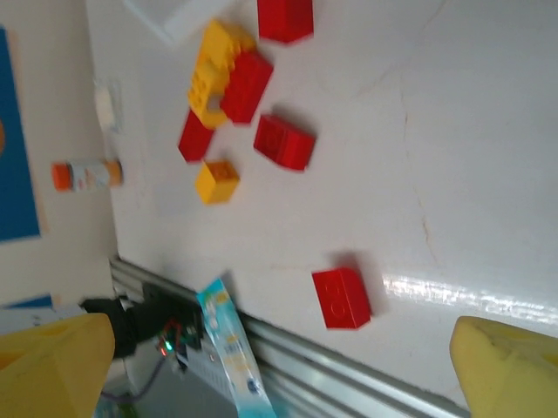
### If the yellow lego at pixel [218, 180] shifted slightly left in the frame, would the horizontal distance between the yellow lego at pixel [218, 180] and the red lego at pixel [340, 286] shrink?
No.

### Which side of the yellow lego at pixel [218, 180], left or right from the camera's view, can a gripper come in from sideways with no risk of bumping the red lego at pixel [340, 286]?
Left.

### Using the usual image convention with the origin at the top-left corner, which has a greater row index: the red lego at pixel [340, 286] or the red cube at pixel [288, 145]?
The red lego.

